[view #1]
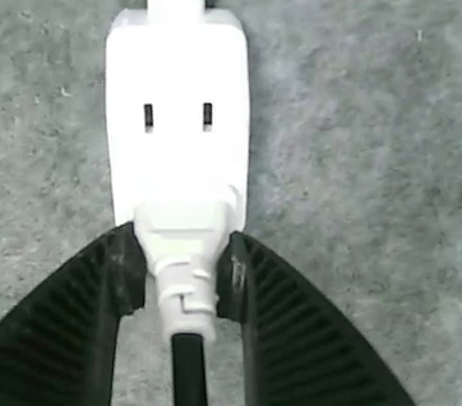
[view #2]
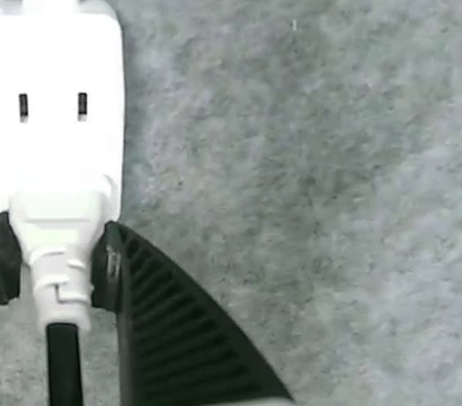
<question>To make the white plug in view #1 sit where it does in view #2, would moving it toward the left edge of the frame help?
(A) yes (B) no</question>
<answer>(A)</answer>
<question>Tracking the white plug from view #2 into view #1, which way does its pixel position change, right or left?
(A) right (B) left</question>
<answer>(A)</answer>
